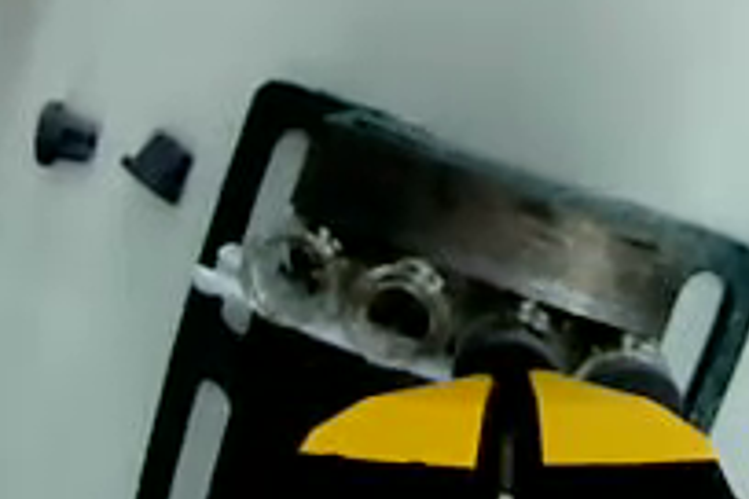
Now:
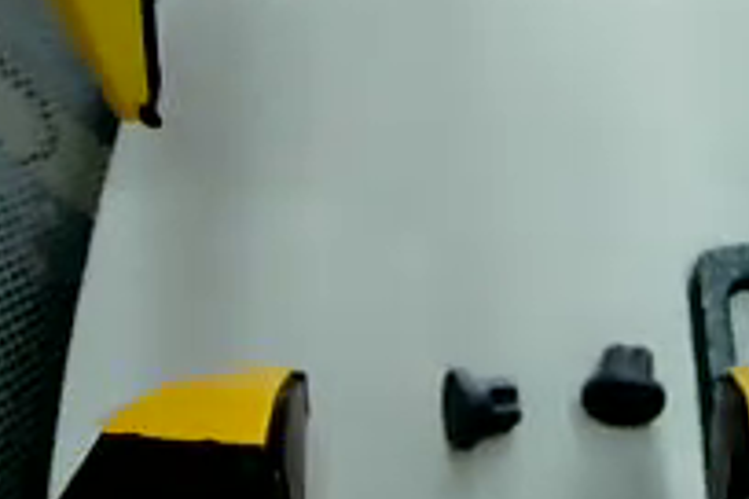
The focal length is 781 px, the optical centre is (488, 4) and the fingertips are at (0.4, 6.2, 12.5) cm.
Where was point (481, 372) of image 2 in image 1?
[76, 109]
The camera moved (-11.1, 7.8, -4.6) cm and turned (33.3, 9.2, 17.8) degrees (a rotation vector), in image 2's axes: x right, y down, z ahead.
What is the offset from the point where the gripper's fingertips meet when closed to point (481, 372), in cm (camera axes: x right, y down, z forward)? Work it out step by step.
In image 1: (76, 109)
Lens distortion: too large to triangulate
Estimated depth ≈ 16.9 cm
Right of the camera ≈ -0.2 cm
Down from the camera ≈ 8.6 cm
Offset = (right, down, depth) − fingertips = (-0.2, 8.6, 16.9) − (0.4, 6.2, 12.5) = (-0.6, 2.4, 4.4) cm
Is that point where the fingertips would close? no
